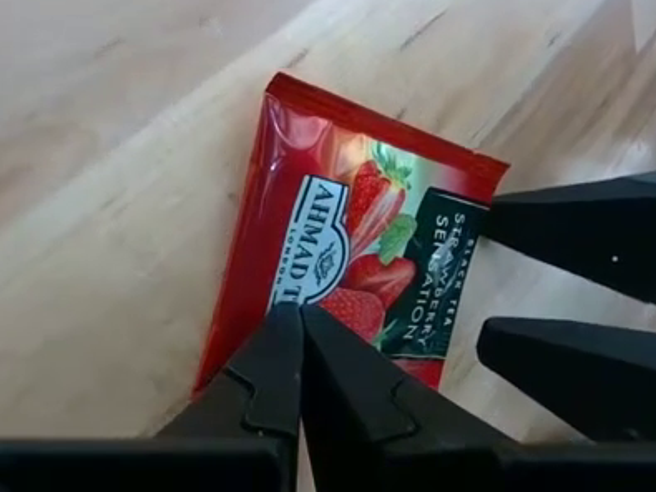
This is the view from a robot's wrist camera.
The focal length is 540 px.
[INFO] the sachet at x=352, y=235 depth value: 11.1 centimeters
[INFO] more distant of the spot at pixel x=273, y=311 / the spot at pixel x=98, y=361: The spot at pixel x=273, y=311
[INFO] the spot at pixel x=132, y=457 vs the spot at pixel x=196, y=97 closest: The spot at pixel x=132, y=457
